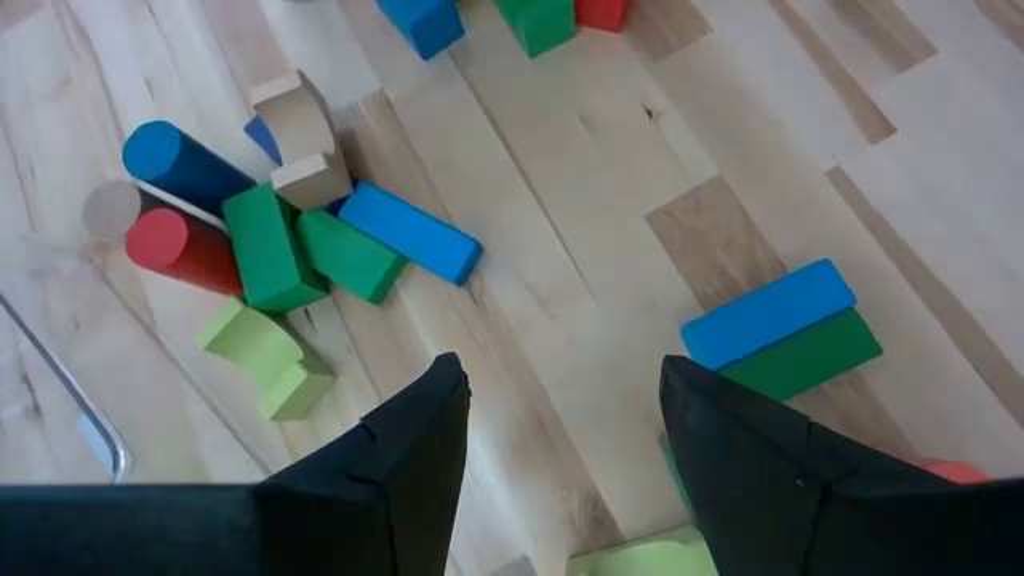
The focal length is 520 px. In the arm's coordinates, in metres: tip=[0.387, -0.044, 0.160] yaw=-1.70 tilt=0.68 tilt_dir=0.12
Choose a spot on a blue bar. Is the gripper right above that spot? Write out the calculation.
Blue bar: pixel (767, 312)
Spot straight below the gripper: (600, 425)
Gap right in the image ~ 0.079 m
Gap up in the image ~ 0.049 m
Image right, in the arm's axes = (cos(yaw), sin(yaw)) = (cos(-1.70), sin(-1.70)) = (-0.129, -0.992)
Image up, in the arm's axes = (-sin(yaw), cos(yaw)) = (0.992, -0.129)
Move = gap right * image right + gap up * image up = 0.079 * (-0.129, -0.992) + 0.049 * (0.992, -0.129) = (0.038, -0.085) m
Goal = tip + move = (0.387, -0.044) + (0.038, -0.085) = (0.425, -0.129) m
Length of the move = sqrt(0.038**2 + (-0.085)**2) = 0.093 m
Lined up (within 0.02 m)? 0.093 >= 0.02, so no
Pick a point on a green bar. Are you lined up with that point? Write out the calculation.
Green bar: pixel (808, 356)
Spot straight below the gripper: (600, 425)
Gap right in the image ~ 0.095 m
Gap up in the image ~ 0.028 m
Image right, in the arm's axes = (cos(yaw), sin(yaw)) = (cos(-1.70), sin(-1.70)) = (-0.129, -0.992)
Image up, in the arm's axes = (-sin(yaw), cos(yaw)) = (0.992, -0.129)
Move = gap right * image right + gap up * image up = 0.095 * (-0.129, -0.992) + 0.028 * (0.992, -0.129) = (0.016, -0.098) m
Goal = tip + move = (0.387, -0.044) + (0.016, -0.098) = (0.403, -0.142) m
Length of the move = sqrt(0.016**2 + (-0.098)**2) = 0.099 m
Lined up (within 0.02 m)? 0.099 >= 0.02, so no
